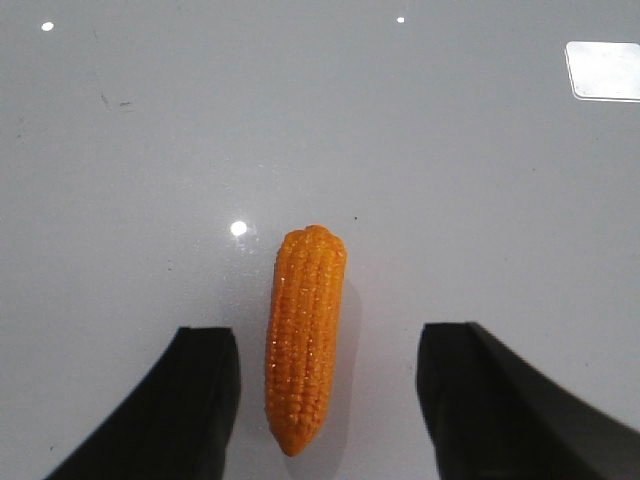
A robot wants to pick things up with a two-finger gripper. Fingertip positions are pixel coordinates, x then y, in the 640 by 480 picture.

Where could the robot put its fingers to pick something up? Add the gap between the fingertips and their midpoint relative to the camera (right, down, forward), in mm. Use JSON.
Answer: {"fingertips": [[254, 329], [355, 340]], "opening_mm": 65, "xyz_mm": [-8, 68, 313]}

